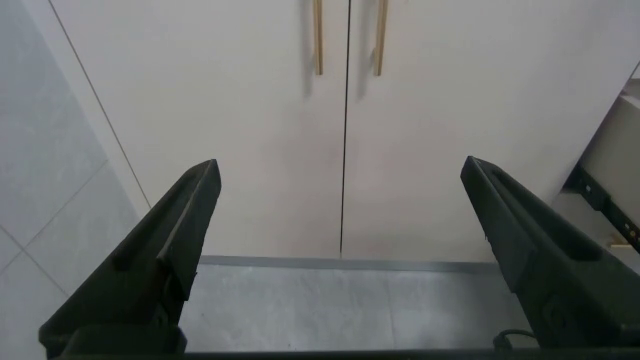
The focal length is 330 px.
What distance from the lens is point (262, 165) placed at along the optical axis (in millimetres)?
600

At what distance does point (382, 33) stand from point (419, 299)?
64.0 centimetres

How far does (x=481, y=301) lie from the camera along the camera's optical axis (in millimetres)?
802

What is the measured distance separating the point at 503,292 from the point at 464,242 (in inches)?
8.93

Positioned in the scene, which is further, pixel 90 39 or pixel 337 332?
pixel 337 332

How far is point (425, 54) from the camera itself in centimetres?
45.6

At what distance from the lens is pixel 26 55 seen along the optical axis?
1.460 ft

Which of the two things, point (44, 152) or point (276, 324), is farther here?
point (276, 324)

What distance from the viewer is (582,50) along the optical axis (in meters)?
0.441

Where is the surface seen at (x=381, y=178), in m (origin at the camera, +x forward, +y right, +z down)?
(0.609, 0.118, -0.012)

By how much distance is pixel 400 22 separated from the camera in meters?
0.431

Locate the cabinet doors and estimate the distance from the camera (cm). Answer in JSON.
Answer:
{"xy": [344, 119], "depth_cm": 53.0}

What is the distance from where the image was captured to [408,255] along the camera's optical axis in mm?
755

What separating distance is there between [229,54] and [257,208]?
0.312m

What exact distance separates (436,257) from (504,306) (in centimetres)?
22.3

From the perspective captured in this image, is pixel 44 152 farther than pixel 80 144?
No

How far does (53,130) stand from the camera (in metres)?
0.491

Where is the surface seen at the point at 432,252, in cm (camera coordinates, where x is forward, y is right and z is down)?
(74.5, 26.1, 15.3)
